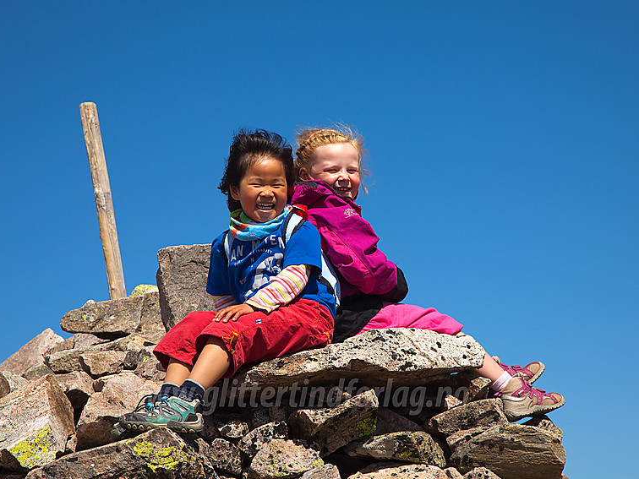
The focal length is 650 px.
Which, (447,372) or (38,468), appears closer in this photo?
(38,468)

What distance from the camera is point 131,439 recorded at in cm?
418

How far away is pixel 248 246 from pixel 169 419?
1376 millimetres

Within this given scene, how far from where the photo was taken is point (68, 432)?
5154mm

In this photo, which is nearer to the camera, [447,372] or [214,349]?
[214,349]

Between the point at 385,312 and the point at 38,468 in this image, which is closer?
the point at 38,468

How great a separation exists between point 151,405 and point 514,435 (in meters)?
2.68

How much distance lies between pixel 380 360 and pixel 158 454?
1648 millimetres

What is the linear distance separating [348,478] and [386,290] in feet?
4.76

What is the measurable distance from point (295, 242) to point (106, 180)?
339 inches

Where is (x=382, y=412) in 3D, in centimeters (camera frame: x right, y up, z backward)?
(48, -133, -498)

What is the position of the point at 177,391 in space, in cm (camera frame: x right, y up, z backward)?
(-92, -99, -422)

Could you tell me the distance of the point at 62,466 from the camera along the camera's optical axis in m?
4.15

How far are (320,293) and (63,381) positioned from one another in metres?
2.97

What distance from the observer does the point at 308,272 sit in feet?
15.3

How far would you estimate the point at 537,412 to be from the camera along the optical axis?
5.36 metres

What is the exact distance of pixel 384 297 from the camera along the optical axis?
5.47 metres

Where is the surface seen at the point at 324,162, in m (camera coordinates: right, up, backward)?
(0.04, 0.66, -5.56)

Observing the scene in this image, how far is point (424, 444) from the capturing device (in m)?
4.85

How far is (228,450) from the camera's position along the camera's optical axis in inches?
180

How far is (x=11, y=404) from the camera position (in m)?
5.26
